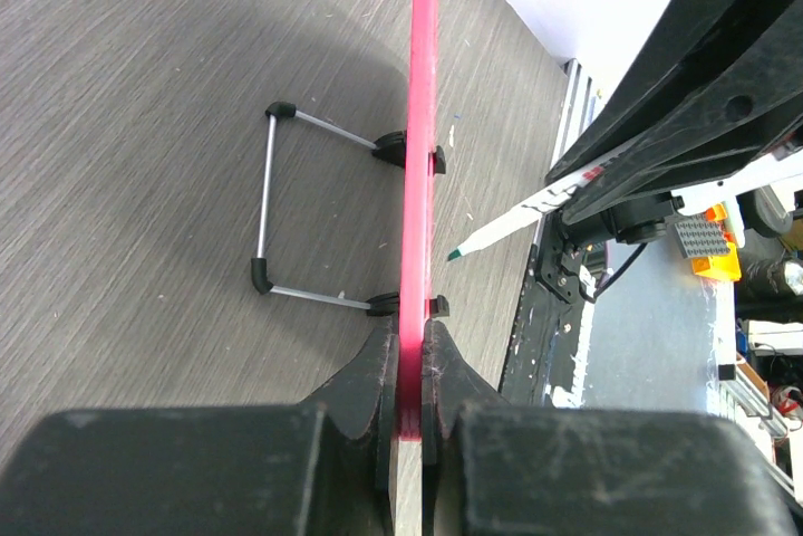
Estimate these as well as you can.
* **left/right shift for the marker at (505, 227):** 4.1cm to the right
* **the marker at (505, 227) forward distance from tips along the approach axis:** 6.6cm
